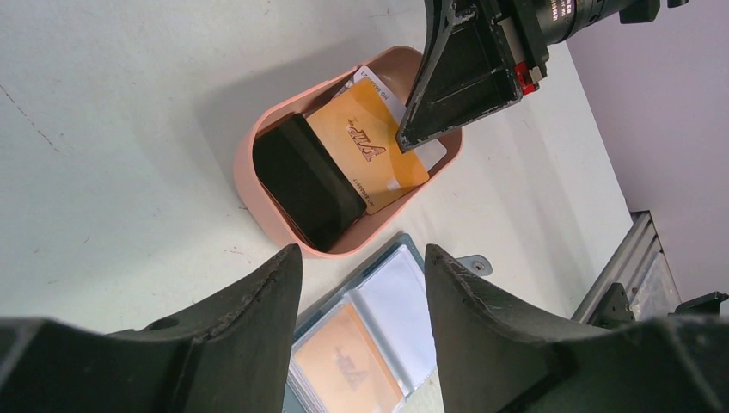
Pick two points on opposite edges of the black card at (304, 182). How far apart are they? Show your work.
Actual size: about 8.6 cm
Endpoints: (268, 131), (342, 234)
Apparent size = sqrt((342 - 268)^2 + (234 - 131)^2) = 127 px
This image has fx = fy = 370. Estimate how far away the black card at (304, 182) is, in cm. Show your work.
Distance from the camera = focal length * actual size / apparent size = 370 * 8.6 / 127 = 25.1 cm
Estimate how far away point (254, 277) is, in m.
0.107
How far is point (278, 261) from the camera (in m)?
0.121
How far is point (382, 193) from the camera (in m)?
0.278
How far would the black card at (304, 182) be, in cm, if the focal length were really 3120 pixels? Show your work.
Distance from the camera = focal length * actual size / apparent size = 3120 * 8.6 / 127 = 211.3 cm
